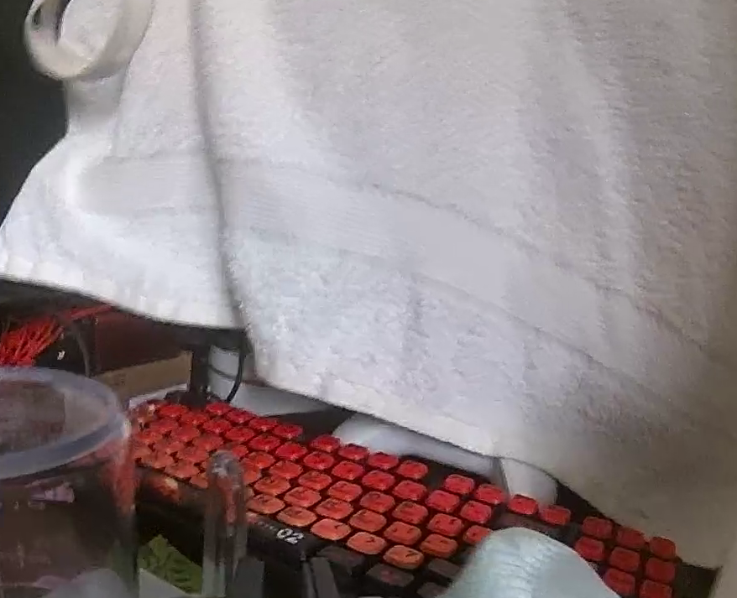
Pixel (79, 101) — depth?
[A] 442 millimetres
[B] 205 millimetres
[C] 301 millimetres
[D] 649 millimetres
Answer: [A]
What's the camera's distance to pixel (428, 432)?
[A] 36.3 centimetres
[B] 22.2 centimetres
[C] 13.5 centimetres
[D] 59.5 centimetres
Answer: [A]
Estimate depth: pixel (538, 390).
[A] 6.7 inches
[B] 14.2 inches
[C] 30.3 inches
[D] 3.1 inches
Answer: [B]
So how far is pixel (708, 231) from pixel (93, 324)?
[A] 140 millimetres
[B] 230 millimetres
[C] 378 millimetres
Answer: [C]
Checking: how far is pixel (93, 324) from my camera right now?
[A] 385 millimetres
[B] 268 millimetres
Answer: [A]
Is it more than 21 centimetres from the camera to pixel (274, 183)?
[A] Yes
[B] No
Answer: [A]
